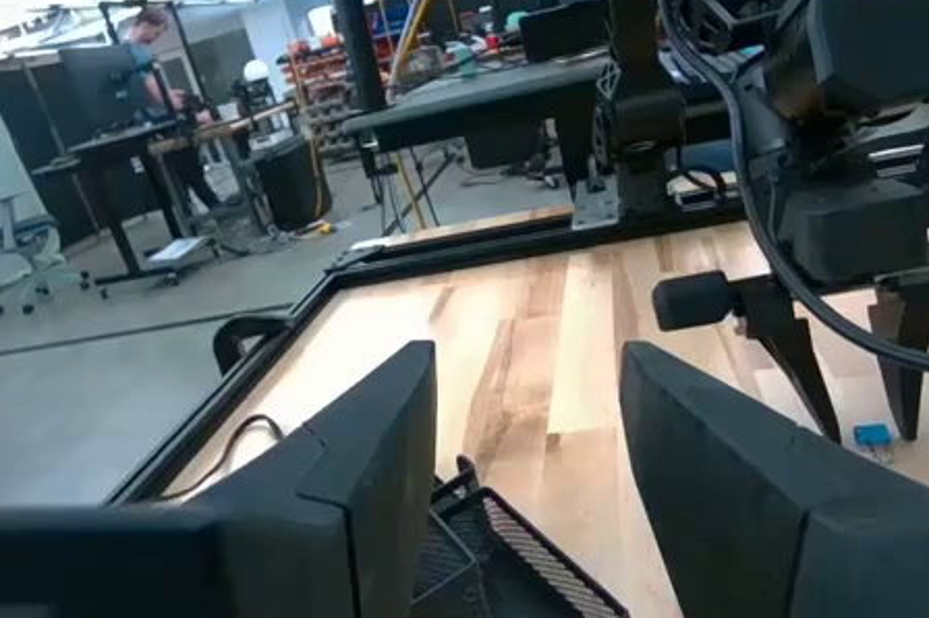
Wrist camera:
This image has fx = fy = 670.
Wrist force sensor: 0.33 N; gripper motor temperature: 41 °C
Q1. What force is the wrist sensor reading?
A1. The wrist force sensor is reading 0.33 N.

Q2. Is the small blue clip located at (869, 432) located at the right of the gripper, in this picture? Return a boolean.
A2. True

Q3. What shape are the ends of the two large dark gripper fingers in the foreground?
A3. They are wedge-shaped, tapering toward their tips.

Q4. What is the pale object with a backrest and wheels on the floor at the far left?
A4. It is an office chair.

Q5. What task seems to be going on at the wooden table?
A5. A robot arm on the right seems to be picking up or placing a small blue item on the table.

